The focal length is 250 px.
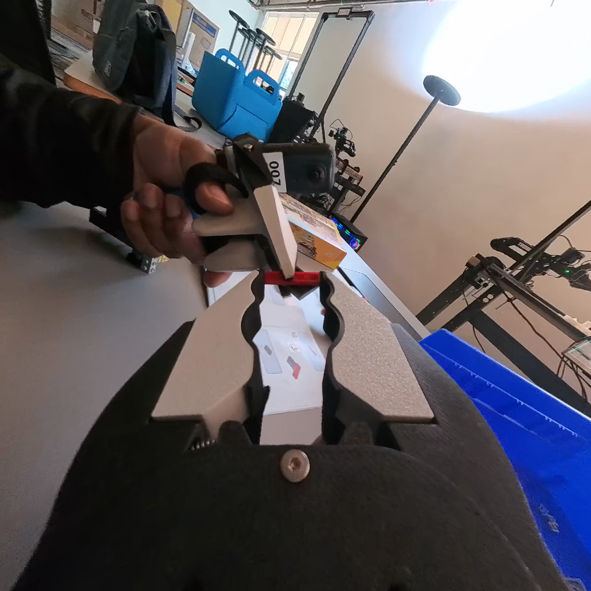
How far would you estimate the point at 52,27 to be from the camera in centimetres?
420.9

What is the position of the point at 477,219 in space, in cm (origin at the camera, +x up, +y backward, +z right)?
(71.0, -230.3, 169.1)

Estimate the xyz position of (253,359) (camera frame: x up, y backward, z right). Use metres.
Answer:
(-0.020, -0.078, -0.013)

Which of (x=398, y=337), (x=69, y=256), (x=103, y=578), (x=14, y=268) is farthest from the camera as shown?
(x=69, y=256)

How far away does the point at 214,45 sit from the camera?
4.90m

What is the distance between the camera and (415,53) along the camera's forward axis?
2861 mm

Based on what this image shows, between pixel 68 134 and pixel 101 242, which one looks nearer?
pixel 68 134

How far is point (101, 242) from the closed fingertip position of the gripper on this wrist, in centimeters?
22.0

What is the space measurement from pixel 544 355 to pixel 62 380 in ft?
8.54

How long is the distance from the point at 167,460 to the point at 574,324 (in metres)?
1.82

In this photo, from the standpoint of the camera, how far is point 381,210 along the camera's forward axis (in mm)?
3083

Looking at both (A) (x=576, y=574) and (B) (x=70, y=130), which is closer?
(B) (x=70, y=130)

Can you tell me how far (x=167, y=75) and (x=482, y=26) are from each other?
3293 millimetres

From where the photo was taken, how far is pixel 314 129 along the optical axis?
8.270 feet

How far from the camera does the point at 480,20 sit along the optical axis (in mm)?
2374

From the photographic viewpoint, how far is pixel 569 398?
58.02 inches

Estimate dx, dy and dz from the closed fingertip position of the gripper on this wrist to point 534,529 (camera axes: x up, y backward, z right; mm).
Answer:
(-59, 106, 47)

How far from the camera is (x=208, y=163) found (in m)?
0.17

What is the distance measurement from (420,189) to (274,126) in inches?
80.65

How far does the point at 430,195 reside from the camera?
2.65 m

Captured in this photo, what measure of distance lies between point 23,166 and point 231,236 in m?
0.17

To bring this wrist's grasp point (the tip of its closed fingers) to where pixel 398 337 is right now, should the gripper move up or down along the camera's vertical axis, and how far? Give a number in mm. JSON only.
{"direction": "down", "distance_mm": 30}

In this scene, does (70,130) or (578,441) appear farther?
(578,441)

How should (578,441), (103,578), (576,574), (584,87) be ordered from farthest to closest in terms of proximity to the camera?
(584,87) → (578,441) → (576,574) → (103,578)

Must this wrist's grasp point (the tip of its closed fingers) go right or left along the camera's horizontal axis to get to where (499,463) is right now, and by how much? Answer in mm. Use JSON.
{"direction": "right", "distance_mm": 47}

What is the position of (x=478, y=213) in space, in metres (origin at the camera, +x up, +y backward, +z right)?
(0.761, -2.299, 1.699)

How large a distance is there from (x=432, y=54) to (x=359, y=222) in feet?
6.14
